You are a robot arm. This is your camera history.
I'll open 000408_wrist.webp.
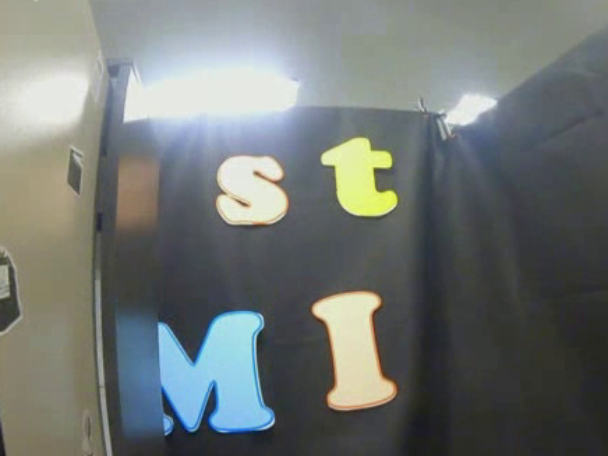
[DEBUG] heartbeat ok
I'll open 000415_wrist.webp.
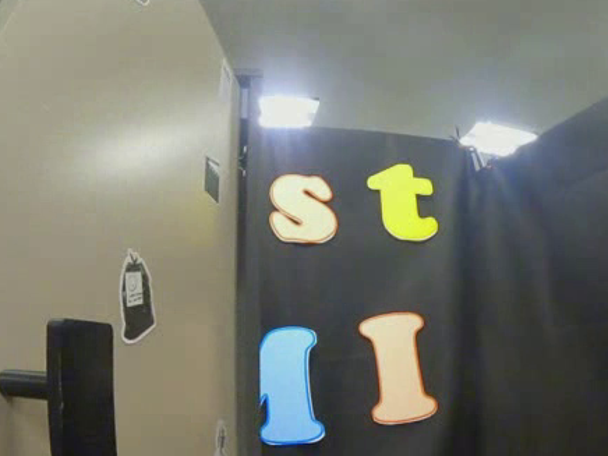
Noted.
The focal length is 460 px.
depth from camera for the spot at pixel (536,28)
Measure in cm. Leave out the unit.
206.9
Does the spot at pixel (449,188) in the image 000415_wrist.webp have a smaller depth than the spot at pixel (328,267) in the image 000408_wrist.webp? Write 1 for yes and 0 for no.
0
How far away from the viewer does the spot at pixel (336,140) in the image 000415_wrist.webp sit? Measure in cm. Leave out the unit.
133.6
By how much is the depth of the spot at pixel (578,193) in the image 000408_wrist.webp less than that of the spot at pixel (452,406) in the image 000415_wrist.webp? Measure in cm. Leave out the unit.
17.0
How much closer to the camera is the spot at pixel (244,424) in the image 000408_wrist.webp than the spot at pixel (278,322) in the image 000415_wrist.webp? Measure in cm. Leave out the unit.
14.0
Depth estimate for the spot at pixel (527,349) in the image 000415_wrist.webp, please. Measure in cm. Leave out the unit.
92.6
